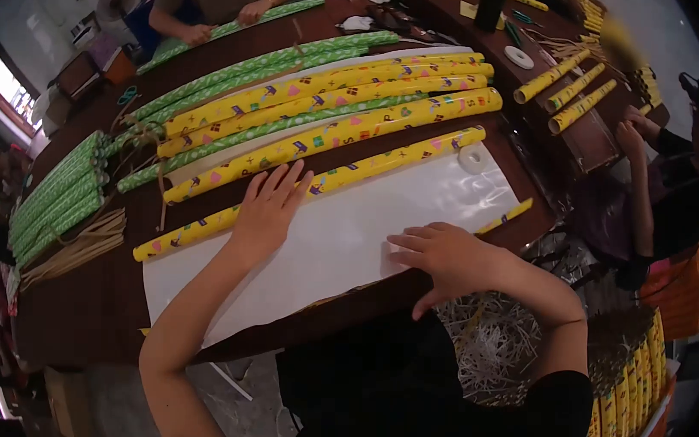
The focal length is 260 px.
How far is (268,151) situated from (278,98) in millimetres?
100

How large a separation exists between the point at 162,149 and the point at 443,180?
21.00 inches

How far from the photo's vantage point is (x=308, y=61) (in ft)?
1.67

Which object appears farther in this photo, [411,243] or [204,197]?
[204,197]

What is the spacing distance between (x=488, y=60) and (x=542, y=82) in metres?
0.14

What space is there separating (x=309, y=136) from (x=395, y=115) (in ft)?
0.51

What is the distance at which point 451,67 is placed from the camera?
45.8 cm

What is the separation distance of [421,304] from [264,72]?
1.798ft

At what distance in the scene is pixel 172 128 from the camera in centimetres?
38.2

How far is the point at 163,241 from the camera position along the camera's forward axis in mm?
375

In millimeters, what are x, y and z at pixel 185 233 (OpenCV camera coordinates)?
(-274, 26, 379)

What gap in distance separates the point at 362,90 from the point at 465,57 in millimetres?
286

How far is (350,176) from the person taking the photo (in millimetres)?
414

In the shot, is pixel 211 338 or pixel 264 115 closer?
pixel 211 338

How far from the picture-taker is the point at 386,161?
420 mm

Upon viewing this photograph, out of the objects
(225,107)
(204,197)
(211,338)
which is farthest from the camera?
(204,197)

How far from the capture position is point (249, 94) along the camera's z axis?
401 mm

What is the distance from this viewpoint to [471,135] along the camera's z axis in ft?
1.44

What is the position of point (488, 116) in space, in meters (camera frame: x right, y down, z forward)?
(0.307, -0.220, 0.489)

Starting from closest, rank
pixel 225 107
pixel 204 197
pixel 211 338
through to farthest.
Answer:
pixel 211 338
pixel 225 107
pixel 204 197

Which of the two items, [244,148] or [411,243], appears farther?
[244,148]

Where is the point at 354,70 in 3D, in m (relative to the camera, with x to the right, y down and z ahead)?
(0.013, -0.273, 0.432)

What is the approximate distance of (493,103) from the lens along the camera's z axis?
1.489 ft
